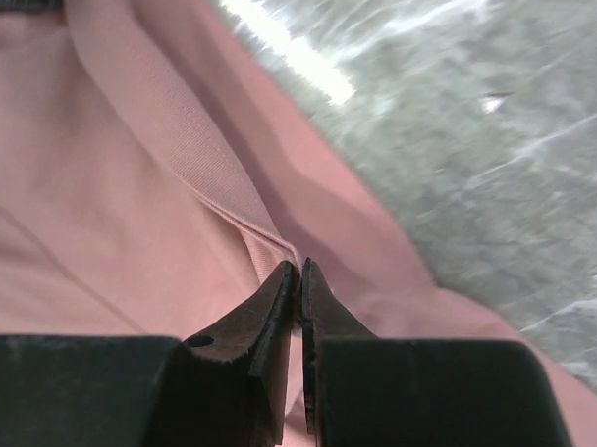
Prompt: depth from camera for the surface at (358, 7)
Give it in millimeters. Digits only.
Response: 162

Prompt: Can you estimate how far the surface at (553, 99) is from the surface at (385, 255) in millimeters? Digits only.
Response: 98

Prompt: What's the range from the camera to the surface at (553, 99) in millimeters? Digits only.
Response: 159

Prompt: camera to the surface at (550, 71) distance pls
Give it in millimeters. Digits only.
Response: 157

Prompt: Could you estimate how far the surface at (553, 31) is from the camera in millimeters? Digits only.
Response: 153

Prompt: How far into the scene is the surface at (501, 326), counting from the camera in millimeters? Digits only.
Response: 177

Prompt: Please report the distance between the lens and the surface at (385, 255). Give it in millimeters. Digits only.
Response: 177

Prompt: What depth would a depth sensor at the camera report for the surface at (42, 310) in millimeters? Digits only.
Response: 196

